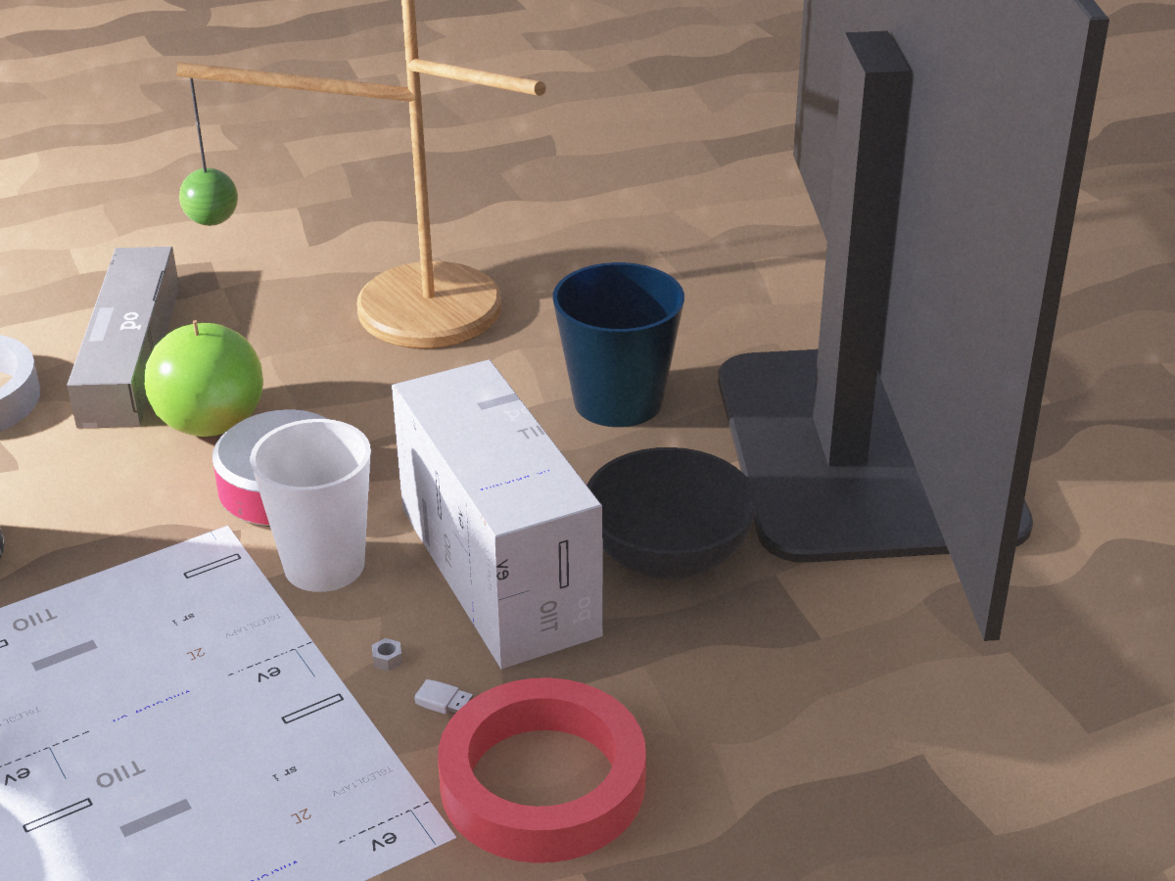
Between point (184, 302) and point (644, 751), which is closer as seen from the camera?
point (644, 751)

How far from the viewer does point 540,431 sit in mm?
1008

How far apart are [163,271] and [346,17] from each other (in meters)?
0.556

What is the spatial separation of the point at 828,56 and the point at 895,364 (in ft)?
0.830

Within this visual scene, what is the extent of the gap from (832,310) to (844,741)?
0.918 ft

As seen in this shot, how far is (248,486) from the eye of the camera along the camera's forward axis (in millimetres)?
1074

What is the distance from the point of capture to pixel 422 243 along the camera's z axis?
1.257 meters

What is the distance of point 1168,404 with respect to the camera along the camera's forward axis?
1.193 m

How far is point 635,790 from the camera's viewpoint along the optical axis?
88.9 centimetres

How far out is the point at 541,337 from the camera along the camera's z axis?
1.266 m

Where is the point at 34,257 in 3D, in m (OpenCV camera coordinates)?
(-0.428, -0.141, 1.363)

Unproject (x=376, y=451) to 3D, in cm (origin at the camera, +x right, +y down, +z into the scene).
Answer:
(-13.9, 0.7, 115.6)

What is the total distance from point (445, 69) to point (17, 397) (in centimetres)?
36.1

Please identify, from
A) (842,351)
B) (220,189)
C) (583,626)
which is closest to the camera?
(583,626)

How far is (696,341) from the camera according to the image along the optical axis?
1.261 meters

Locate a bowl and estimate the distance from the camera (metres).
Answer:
(673, 511), 1.092 metres

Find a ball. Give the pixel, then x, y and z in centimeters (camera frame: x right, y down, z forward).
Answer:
(209, 197), at (-25.9, -16.6, 120.3)

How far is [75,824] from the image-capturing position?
0.899 m

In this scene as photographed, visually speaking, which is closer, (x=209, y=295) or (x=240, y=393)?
(x=240, y=393)
